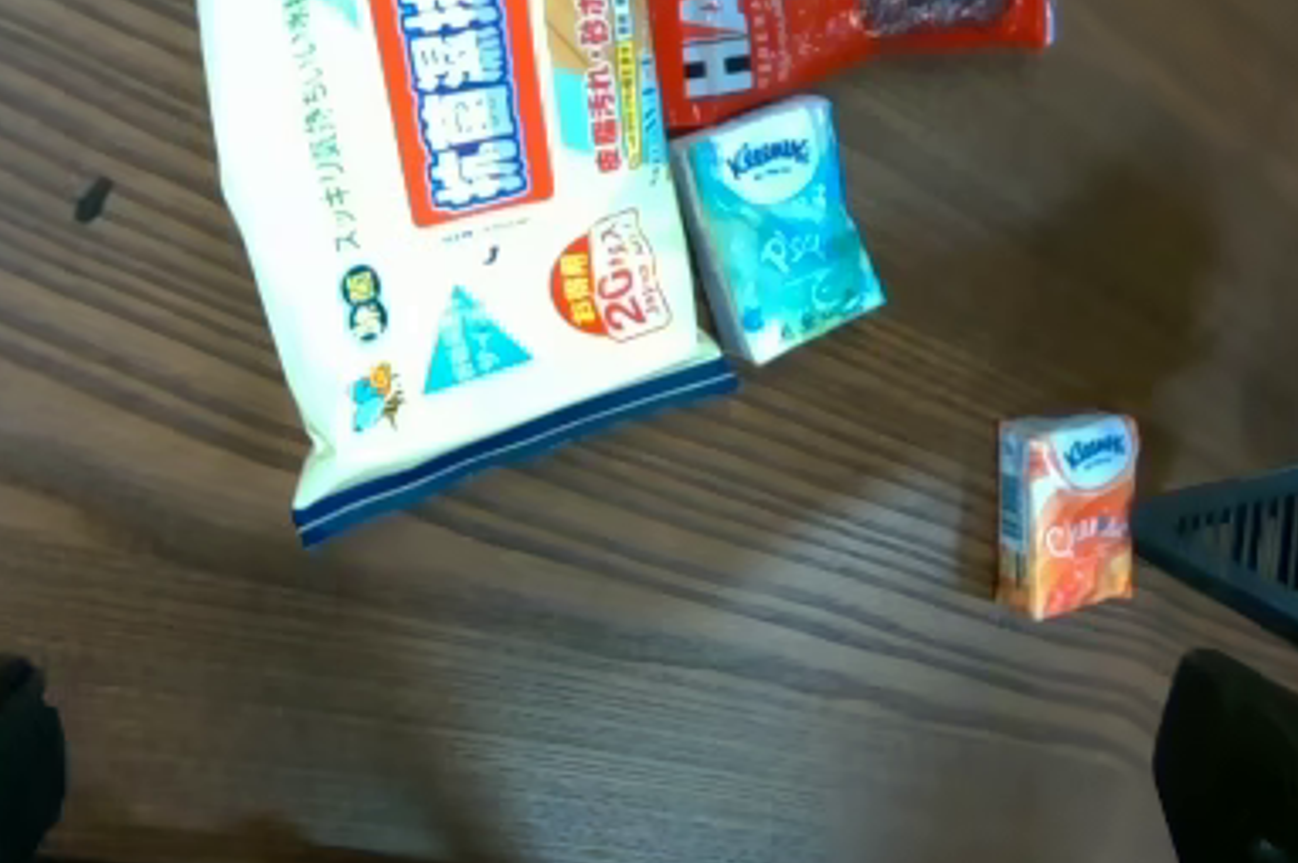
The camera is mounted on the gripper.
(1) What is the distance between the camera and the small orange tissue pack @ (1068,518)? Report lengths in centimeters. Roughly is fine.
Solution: 42 centimeters
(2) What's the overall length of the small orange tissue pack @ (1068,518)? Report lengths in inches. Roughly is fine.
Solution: 3 inches
